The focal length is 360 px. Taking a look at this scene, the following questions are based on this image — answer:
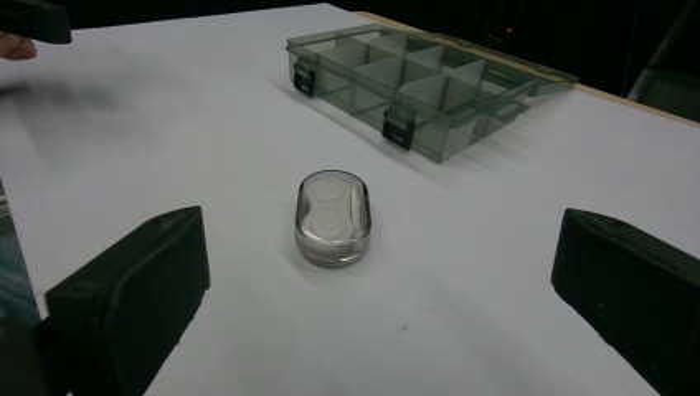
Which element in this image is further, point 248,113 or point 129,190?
point 248,113

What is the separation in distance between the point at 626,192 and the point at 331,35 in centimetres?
30.2

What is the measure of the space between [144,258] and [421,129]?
0.226m

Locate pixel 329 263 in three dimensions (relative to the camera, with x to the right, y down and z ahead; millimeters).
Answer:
(-10, 33, 184)

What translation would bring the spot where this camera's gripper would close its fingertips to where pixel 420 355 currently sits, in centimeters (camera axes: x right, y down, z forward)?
(2.2, 6.0, 4.2)

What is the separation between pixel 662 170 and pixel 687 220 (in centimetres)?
6.2

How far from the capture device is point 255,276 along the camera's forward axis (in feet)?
0.589

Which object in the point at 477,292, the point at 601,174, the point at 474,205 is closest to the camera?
the point at 477,292

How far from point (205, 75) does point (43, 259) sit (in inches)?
9.77

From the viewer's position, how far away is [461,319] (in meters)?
0.170

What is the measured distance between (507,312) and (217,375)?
135 millimetres

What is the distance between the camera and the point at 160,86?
0.340 m

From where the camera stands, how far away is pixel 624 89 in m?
1.429

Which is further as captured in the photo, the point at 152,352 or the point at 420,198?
the point at 420,198

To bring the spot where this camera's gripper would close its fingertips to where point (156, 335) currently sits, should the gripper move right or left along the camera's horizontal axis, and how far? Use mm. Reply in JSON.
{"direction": "left", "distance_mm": 44}

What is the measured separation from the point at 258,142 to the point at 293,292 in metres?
0.141

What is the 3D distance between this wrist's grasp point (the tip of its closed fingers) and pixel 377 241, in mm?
94

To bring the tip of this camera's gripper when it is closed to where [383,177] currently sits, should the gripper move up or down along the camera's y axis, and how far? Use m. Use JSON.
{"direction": "up", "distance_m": 0.023}

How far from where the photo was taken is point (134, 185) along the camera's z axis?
225 mm

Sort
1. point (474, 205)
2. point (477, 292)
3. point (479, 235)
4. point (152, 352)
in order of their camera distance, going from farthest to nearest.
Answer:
point (474, 205) → point (479, 235) → point (477, 292) → point (152, 352)

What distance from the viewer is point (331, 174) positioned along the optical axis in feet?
0.708

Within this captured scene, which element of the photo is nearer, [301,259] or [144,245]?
[144,245]

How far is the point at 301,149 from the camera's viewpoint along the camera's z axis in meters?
0.272

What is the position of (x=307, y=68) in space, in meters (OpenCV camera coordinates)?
(-0.037, -0.118, 0.325)

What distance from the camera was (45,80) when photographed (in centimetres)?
33.2

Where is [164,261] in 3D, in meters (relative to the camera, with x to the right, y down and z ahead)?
(-0.035, 0.012, 0.067)

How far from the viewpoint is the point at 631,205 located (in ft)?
0.814
